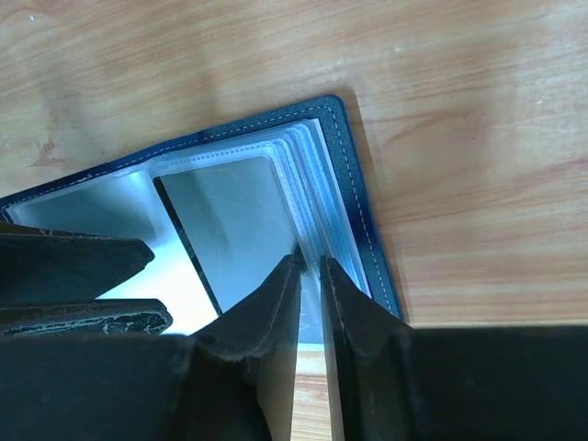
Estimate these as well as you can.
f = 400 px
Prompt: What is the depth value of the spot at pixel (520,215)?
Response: 12.7 cm

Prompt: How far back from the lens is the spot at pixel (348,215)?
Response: 14.3 cm

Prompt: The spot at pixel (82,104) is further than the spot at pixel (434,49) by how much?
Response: 6.1 cm

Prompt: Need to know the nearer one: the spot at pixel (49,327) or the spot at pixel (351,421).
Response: the spot at pixel (351,421)

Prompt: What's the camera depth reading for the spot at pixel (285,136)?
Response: 13.3 cm

